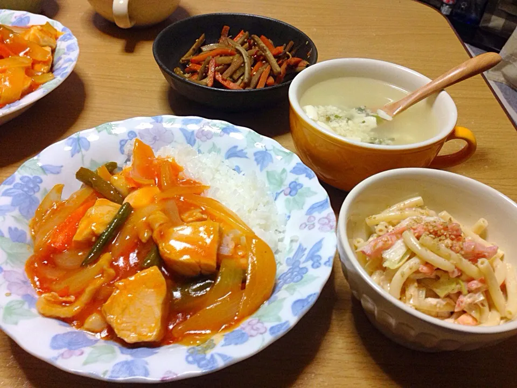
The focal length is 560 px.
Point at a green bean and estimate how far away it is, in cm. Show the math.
Pixel: (108, 233)
Opposite edges: (84, 265), (130, 205)
Size in the image = sqrt((130 - 84)**2 + (265 - 205)**2) = 76 px
Physical size ~ 4.7 cm
Distance = focal length * physical size / size in the image = 560 * 4.7 / 76 = 34.6 cm
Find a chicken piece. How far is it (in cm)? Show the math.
Pixel: (138, 307)
Opposite edges: (126, 341), (152, 267)
Size in the image = sqrt((152 - 126)**2 + (341 - 267)**2) = 78 px
Physical size ~ 4.5 cm
Distance = focal length * physical size / size in the image = 560 * 4.5 / 78 = 32.3 cm
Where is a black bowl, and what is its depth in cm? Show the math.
Pixel: (212, 31)
Opposite edges: (154, 55), (317, 59)
Size in the image = sqrt((317 - 154)**2 + (59 - 55)**2) = 163 px
Physical size ~ 15.2 cm
Distance = focal length * physical size / size in the image = 560 * 15.2 / 163 = 52.2 cm
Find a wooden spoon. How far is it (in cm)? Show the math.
Pixel: (441, 83)
Opposite edges: (378, 115), (498, 54)
Size in the image = sqrt((498 - 378)**2 + (115 - 54)**2) = 135 px
Physical size ~ 10.1 cm
Distance = focal length * physical size / size in the image = 560 * 10.1 / 135 = 41.9 cm
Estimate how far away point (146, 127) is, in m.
0.422
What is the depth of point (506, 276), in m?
0.324
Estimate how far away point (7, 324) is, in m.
0.299
